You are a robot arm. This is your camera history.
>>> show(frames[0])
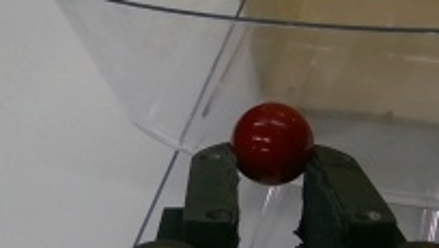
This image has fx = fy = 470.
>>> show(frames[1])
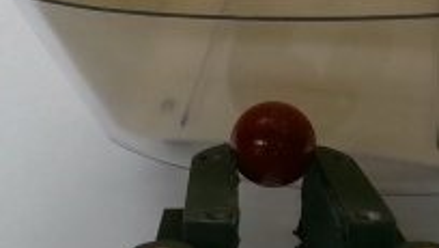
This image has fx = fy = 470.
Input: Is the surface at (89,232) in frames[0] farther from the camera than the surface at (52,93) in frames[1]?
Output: Yes.
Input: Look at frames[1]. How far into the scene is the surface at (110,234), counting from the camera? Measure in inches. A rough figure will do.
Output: 6 inches.
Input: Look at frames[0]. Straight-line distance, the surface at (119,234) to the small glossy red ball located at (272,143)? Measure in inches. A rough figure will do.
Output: 7 inches.
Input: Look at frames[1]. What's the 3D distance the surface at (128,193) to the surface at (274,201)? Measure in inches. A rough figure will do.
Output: 2 inches.
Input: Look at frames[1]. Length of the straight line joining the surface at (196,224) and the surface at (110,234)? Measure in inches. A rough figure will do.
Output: 4 inches.
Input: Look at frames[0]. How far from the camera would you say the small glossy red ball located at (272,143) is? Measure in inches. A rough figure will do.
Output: 4 inches.
